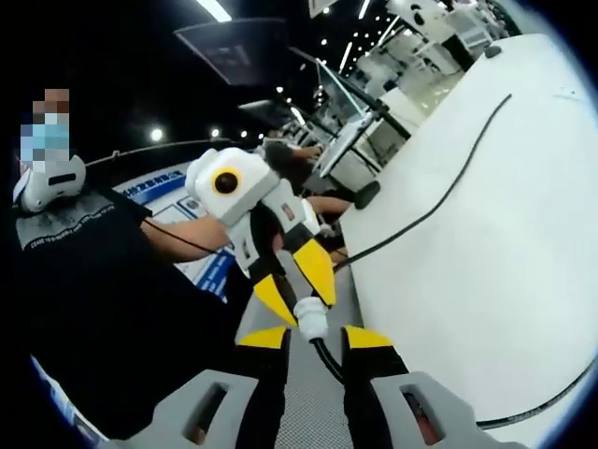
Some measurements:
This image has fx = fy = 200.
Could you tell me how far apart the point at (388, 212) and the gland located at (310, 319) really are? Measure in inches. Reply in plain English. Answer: Roughly 14.4 inches.
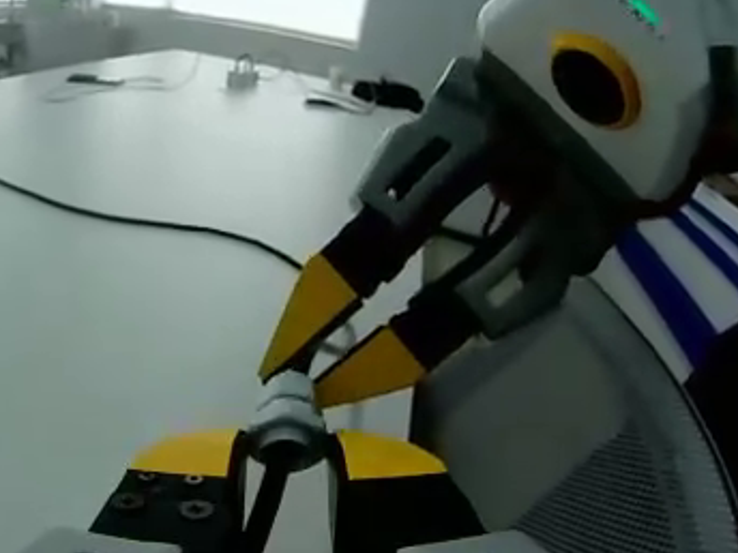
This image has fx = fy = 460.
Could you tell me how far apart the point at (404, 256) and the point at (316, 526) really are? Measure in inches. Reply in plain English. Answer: Roughly 7.9 inches.
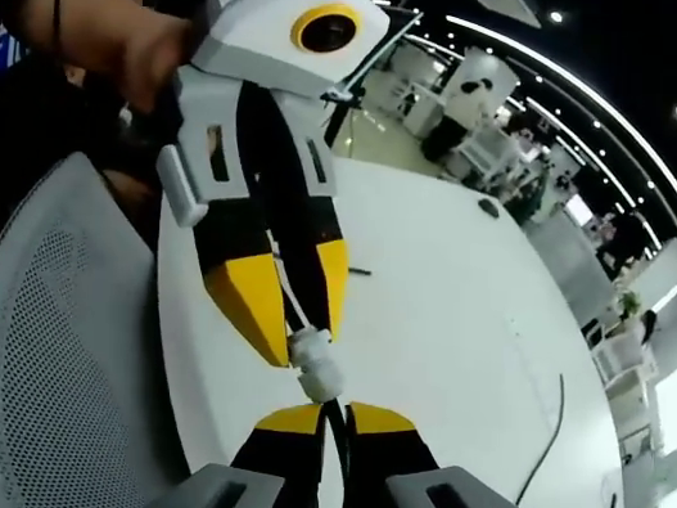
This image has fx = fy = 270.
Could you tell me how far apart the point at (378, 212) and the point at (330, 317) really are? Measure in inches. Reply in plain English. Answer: Roughly 16.6 inches.
